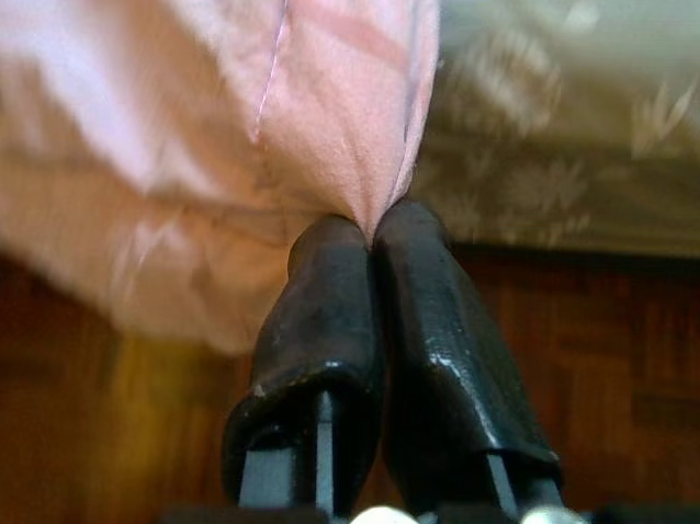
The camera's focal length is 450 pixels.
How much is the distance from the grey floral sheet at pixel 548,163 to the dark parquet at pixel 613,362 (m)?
0.636 m
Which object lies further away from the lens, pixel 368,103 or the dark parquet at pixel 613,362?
the dark parquet at pixel 613,362
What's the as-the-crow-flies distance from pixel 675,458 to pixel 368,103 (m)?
1.035 m
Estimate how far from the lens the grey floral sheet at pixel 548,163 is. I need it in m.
0.371 m
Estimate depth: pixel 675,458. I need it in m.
0.816 m
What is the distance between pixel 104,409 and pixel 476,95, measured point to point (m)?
0.857 m
